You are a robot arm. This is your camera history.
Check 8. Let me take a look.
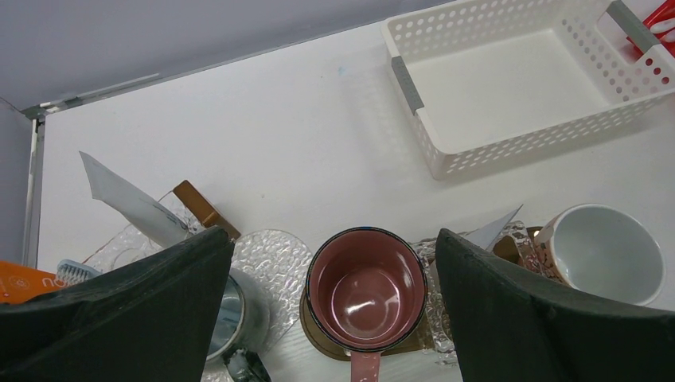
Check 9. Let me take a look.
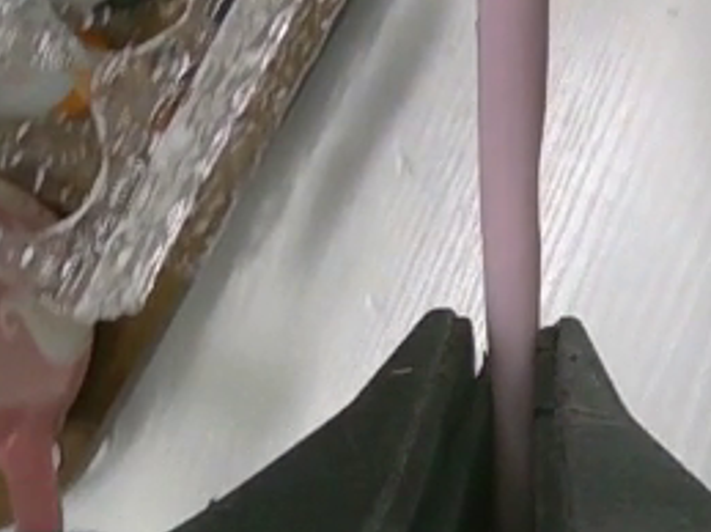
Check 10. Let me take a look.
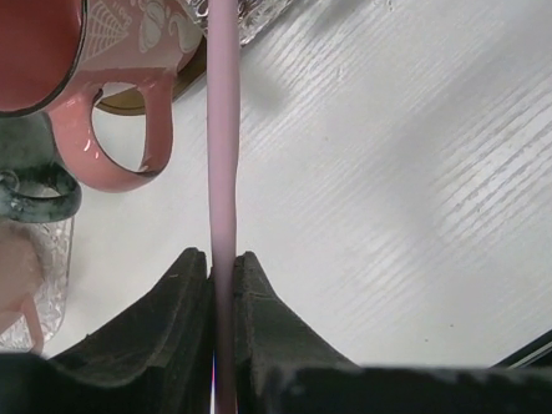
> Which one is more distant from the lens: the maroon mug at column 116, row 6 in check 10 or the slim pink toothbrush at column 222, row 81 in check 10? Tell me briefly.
Farther: the maroon mug
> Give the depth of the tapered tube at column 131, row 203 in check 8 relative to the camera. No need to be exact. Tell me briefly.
Roughly 0.28 m from the viewpoint.
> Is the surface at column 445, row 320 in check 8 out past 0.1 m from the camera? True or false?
true
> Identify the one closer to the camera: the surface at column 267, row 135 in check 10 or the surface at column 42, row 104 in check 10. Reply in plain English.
The surface at column 42, row 104 in check 10, by the look of it.
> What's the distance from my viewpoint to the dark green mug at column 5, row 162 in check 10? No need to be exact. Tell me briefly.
About 0.30 m from the camera.
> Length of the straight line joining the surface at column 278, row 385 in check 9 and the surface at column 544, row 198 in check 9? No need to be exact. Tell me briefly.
About 0.10 m.
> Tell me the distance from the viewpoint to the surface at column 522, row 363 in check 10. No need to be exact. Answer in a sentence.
It's 0.33 m away.
